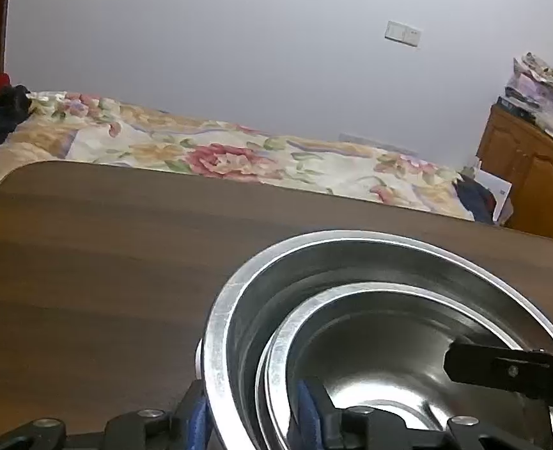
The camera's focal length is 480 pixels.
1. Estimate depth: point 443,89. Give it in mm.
2158 millimeters
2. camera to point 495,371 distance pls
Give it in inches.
7 inches
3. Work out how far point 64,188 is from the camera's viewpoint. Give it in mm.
384 millimeters
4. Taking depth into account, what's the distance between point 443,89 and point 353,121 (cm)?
48 centimeters
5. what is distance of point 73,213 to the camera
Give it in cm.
35 centimeters
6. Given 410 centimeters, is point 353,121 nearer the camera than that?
Yes
